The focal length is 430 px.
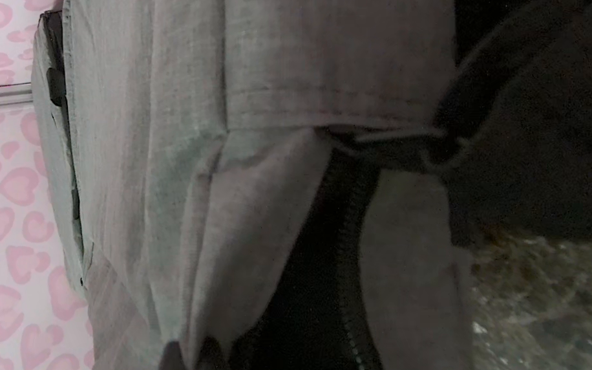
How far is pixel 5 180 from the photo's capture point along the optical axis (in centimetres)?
74.2

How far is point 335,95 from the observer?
0.091 metres

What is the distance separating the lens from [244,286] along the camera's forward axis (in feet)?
0.308

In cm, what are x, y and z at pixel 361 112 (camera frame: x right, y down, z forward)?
(1.2, -1.4, 9.3)

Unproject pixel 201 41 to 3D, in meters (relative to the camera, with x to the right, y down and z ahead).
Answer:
(-0.021, -0.031, 0.095)

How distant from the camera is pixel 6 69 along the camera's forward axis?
2.282 feet

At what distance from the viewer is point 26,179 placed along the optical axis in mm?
766

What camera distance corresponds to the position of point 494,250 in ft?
0.607

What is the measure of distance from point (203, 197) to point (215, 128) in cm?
1.5

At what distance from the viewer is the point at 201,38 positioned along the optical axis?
9.5 centimetres

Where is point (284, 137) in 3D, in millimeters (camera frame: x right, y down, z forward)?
(-3, -9, 89)

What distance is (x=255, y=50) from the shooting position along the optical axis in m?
0.089

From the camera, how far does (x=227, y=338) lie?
0.095m
